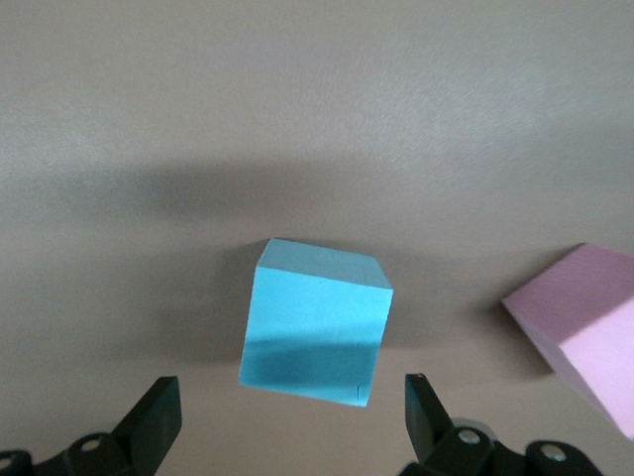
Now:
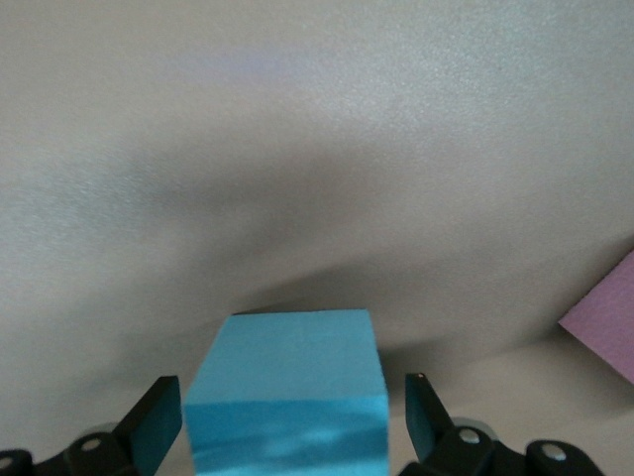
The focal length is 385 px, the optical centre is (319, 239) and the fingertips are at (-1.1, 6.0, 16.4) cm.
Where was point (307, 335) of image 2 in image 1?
[334, 258]
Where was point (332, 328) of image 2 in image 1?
[351, 259]
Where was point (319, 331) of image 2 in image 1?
[342, 258]
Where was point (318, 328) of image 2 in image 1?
[341, 257]
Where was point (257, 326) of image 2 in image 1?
[295, 247]
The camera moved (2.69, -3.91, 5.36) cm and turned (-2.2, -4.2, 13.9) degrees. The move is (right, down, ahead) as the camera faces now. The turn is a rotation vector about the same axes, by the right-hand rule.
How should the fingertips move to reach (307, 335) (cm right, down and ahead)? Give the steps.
In image 1: (334, 258)
Lens distortion: small
With the camera's turn undone = (334, 258) rotated by (2.2, 4.2, -13.9) degrees = (364, 236)
Parallax in y = 236 − 335 = -99 px
Pixels from centre = 236 − 239 = -3 px
Depth = (focal length × move down − pixels from centre × move ahead) ÷ parallax = (385 × (-3.91) − (-3) × 5.36) ÷ (-99) = (-1505.35 − (-16.08)) ÷ (-99) = -1489.27 ÷ (-99) = 15.0 cm
Right of the camera = (x − centre x) × depth ÷ focal length = (307 − 319) × 15.0 ÷ 385 = -0.5 cm
Down from the camera = (y − centre y) × depth ÷ focal length = (335 − 239) × 15.0 ÷ 385 = 3.7 cm
Offset = (right, down, depth) − fingertips = (-0.5, 3.7, 15.0) − (-1.1, 6.0, 16.4) = (0.6, -2.3, -1.4) cm
Would closing now pinch that exact spot? no
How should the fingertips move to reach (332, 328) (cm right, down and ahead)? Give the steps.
In image 1: (351, 259)
Lens distortion: small
With the camera's turn undone = (351, 259) rotated by (2.2, 4.2, -13.9) degrees = (381, 233)
Parallax in y = 233 − 328 = -95 px
Pixels from centre = 233 − 239 = -6 px
Depth = (focal length × move down − pixels from centre × move ahead) ÷ parallax = (385 × (-3.91) − (-6) × 5.36) ÷ (-95) = (-1505.35 − (-32.16)) ÷ (-95) = -1473.19 ÷ (-95) = 15.5 cm
Right of the camera = (x − centre x) × depth ÷ focal length = (332 − 319) × 15.5 ÷ 385 = 0.5 cm
Down from the camera = (y − centre y) × depth ÷ focal length = (328 − 239) × 15.5 ÷ 385 = 3.6 cm
Offset = (right, down, depth) − fingertips = (0.5, 3.6, 15.5) − (-1.1, 6.0, 16.4) = (1.6, -2.4, -0.9) cm
Would closing now pinch that exact spot? no
